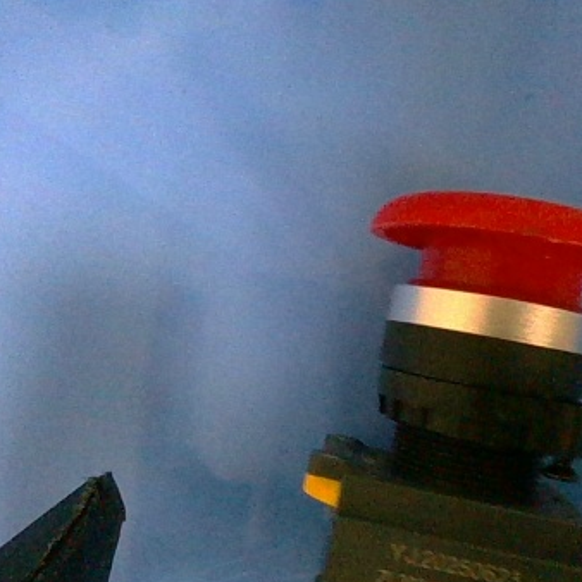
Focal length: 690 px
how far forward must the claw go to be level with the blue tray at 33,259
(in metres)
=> 0.041
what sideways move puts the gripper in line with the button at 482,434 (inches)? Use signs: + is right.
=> 0.4
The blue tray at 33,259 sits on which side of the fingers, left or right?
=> left
